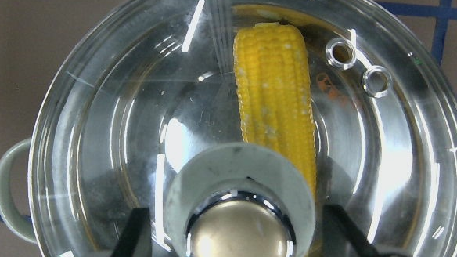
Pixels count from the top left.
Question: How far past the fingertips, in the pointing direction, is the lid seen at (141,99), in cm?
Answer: 12.3

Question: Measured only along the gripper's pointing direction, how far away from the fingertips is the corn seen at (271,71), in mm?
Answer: 78

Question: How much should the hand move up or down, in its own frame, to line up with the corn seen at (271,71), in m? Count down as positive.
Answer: -0.061

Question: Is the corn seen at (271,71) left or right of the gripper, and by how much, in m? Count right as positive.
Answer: +0.028

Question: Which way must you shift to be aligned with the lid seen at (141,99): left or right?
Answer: left

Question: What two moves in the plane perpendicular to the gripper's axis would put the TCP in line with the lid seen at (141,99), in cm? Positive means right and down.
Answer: [-6.3, -3.7]

